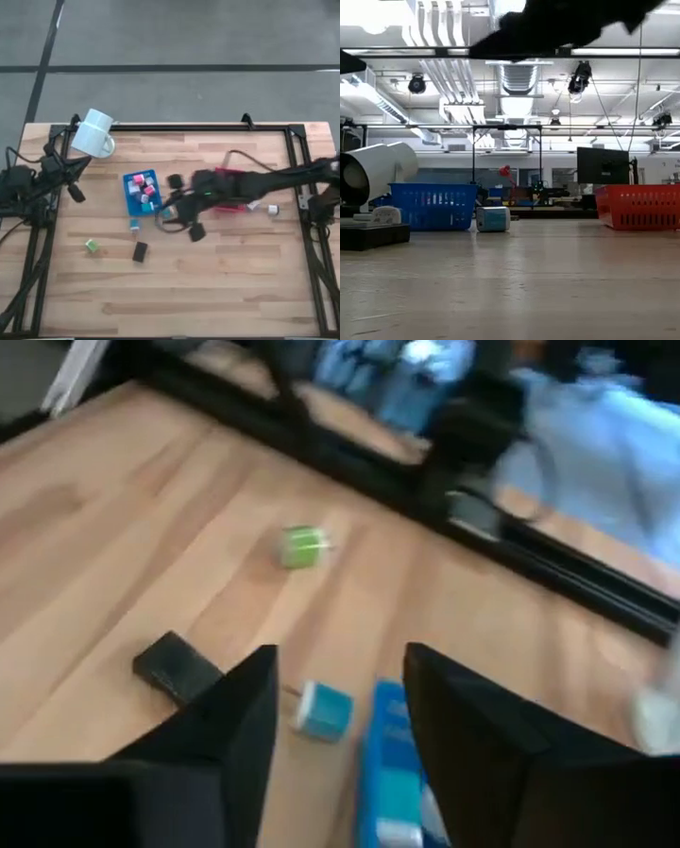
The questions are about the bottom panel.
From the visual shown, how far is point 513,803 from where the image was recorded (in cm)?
6.4

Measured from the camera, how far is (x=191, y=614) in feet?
1.095

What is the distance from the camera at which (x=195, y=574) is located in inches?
14.08

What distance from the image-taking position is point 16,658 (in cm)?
26.7

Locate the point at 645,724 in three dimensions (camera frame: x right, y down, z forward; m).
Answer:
(0.264, 0.114, 0.419)

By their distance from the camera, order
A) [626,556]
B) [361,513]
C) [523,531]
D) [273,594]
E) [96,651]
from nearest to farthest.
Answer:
1. [96,651]
2. [273,594]
3. [361,513]
4. [523,531]
5. [626,556]

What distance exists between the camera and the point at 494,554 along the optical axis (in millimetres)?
512

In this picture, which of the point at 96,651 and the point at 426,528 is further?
the point at 426,528

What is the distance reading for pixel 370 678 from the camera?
14.01 inches

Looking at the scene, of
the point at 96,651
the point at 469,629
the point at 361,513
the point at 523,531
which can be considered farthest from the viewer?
the point at 523,531

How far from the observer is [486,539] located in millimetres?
506

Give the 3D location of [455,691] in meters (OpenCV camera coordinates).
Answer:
(0.020, 0.017, 0.081)

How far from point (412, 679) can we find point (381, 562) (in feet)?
1.160

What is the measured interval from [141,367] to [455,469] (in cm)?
35.8

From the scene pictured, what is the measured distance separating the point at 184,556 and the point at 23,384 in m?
0.267

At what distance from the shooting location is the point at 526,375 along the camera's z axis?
420 millimetres

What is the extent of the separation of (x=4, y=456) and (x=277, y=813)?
36.0 cm

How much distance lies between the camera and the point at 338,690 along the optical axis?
0.339m

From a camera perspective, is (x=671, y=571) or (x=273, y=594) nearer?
(x=273, y=594)

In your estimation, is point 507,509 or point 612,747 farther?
point 507,509

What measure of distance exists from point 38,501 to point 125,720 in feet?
0.665

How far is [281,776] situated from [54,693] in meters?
0.146

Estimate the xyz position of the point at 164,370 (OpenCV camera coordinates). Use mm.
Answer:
(-200, -255, 504)
